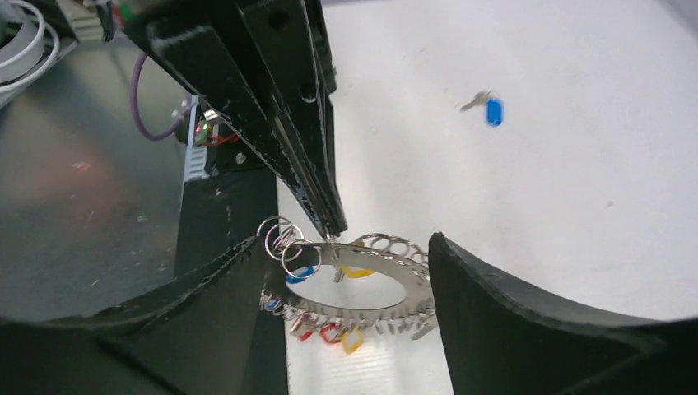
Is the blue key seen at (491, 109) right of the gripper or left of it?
Right for the blue key seen at (491, 109).

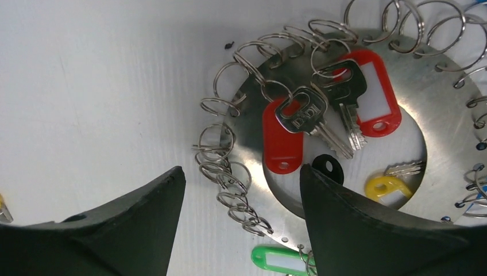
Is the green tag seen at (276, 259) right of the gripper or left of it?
Right for the green tag seen at (276, 259).

